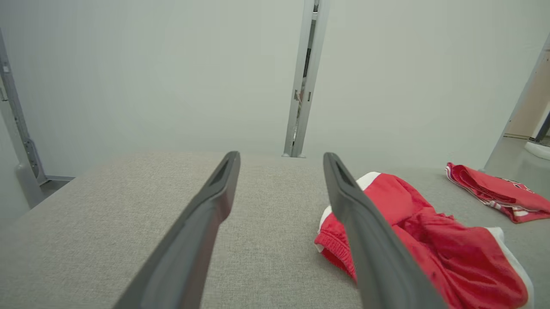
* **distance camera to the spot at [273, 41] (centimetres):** 72
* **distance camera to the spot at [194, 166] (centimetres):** 45
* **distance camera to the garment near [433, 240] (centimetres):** 26
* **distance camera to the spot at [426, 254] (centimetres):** 23
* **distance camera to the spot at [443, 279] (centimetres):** 22
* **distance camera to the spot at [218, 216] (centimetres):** 8
